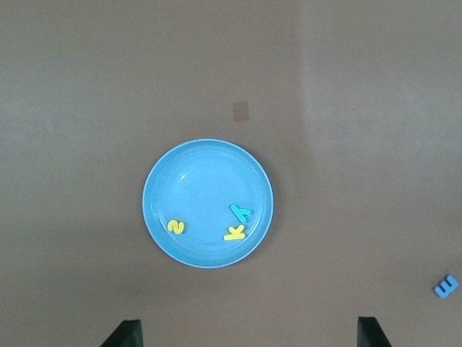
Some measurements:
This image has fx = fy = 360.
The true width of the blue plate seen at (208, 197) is 19.9 centimetres.
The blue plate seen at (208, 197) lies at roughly 57.3 centimetres from the camera.
